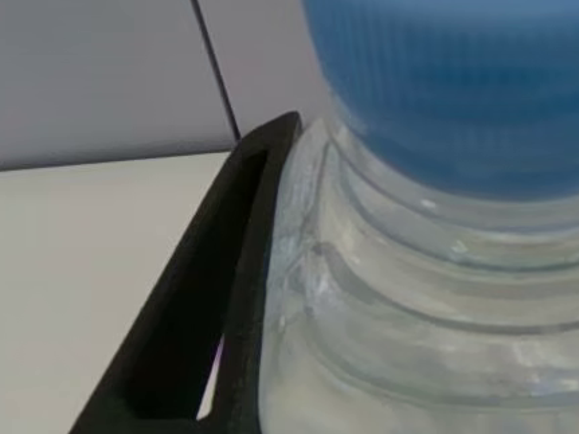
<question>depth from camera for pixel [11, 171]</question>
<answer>The camera is 53.0 centimeters from pixel [11, 171].</answer>
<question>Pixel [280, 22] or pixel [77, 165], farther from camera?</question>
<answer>pixel [77, 165]</answer>
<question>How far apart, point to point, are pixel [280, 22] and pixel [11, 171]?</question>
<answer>The distance is about 19.3 centimeters.</answer>
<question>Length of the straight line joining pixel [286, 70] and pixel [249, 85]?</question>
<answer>My estimate is 2.3 centimeters.</answer>
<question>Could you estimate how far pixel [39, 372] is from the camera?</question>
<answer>Roughly 43.5 centimeters from the viewpoint.</answer>
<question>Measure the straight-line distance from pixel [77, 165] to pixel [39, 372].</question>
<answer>Looks like 13.5 centimeters.</answer>
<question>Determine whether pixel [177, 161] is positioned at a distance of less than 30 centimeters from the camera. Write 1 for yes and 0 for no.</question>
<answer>0</answer>
